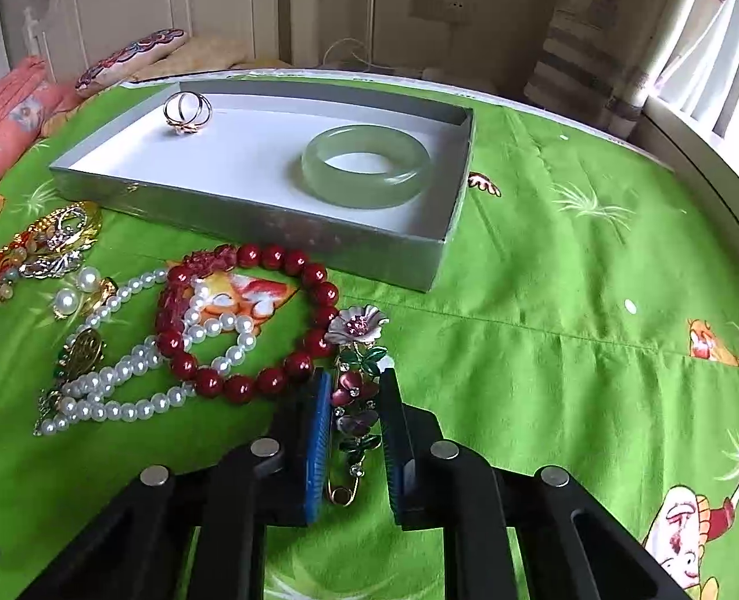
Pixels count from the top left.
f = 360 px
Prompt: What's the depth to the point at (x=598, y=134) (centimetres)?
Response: approx. 33.3 cm

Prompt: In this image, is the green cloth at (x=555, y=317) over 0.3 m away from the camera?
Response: no

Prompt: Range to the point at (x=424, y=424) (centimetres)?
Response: approx. 8.9 cm

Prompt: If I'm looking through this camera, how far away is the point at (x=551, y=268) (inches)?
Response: approx. 6.9 in

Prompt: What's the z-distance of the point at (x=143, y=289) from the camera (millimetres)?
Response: approx. 151 mm

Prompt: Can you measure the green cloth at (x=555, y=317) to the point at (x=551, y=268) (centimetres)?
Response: approx. 3.3 cm

